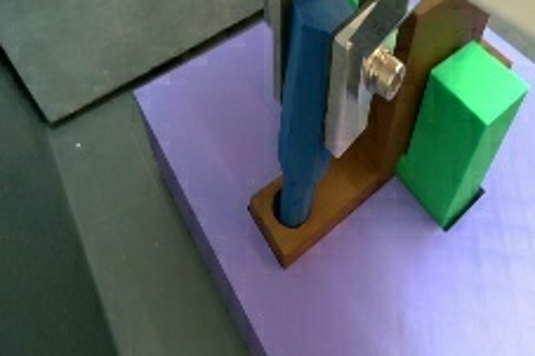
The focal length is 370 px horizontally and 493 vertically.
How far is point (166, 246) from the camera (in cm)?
24.1
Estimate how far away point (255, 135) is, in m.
0.216
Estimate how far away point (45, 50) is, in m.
0.281
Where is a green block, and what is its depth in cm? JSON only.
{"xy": [472, 100], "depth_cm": 15.2}
